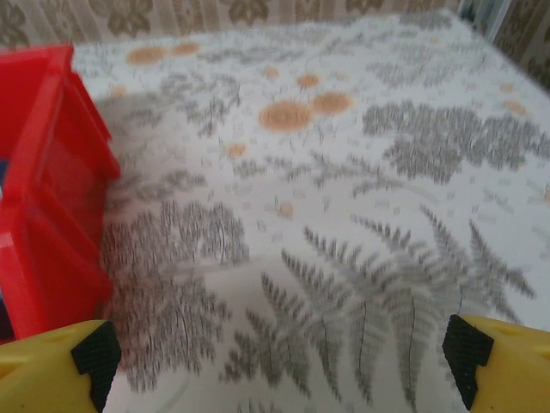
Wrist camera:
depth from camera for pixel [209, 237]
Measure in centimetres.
Approximately 19.6 cm
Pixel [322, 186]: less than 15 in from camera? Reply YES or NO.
YES
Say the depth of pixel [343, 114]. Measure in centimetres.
Approximately 26.5 cm
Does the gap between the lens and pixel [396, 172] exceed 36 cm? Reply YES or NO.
NO
